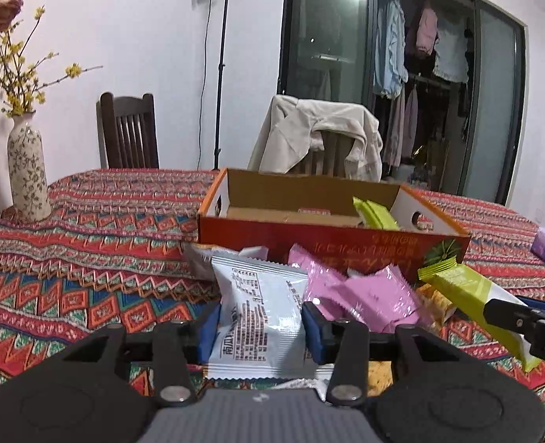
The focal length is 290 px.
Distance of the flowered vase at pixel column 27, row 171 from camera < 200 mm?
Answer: No
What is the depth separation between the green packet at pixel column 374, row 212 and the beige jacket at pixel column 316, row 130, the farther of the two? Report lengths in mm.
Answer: 844 mm
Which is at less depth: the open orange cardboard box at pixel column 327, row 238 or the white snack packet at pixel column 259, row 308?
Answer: The white snack packet
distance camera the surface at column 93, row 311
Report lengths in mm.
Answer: 230 mm
